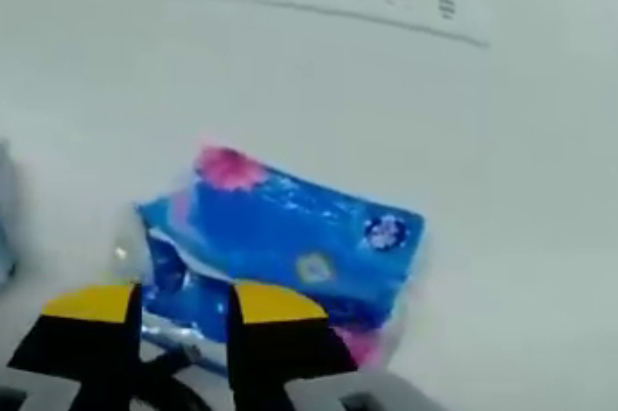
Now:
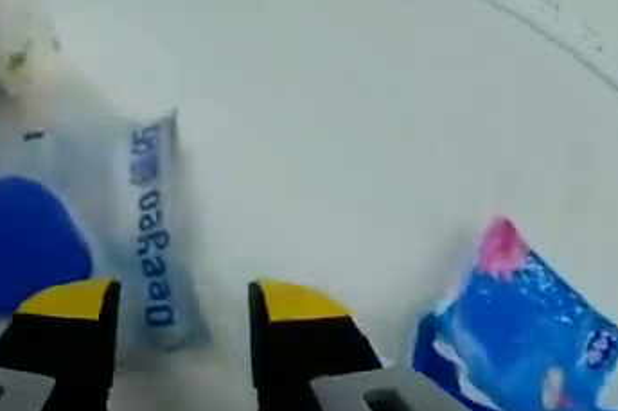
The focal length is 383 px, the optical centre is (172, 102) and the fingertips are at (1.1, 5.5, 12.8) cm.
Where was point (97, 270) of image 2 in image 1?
out of view
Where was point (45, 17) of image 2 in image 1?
out of view
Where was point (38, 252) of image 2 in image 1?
out of view
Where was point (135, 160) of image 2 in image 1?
out of view
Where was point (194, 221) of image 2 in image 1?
[25, 206]
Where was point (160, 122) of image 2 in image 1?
out of view
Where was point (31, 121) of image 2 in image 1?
out of view
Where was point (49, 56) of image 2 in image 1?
out of view
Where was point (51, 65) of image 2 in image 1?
out of view
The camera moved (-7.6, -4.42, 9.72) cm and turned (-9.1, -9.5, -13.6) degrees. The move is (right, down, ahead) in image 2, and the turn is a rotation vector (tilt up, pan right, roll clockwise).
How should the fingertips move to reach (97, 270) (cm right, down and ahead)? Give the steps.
In image 1: out of view, so can't triangulate
Depth ≈ 15.3 cm
Right of the camera ≈ -3.2 cm
Down from the camera ≈ 7.3 cm
Offset = (right, down, depth) - fingertips = (-3.2, 7.3, 15.3) - (1.1, 5.5, 12.8) = (-4.3, 1.8, 2.5) cm
Between the fingers? no
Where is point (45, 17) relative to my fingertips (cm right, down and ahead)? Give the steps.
In image 1: out of view, so can't triangulate
Depth ≈ 21.3 cm
Right of the camera ≈ -7.5 cm
Down from the camera ≈ -5.1 cm
Offset = (right, down, depth) - fingertips = (-7.5, -5.1, 21.3) - (1.1, 5.5, 12.8) = (-8.6, -10.6, 8.5) cm
Between the fingers? no
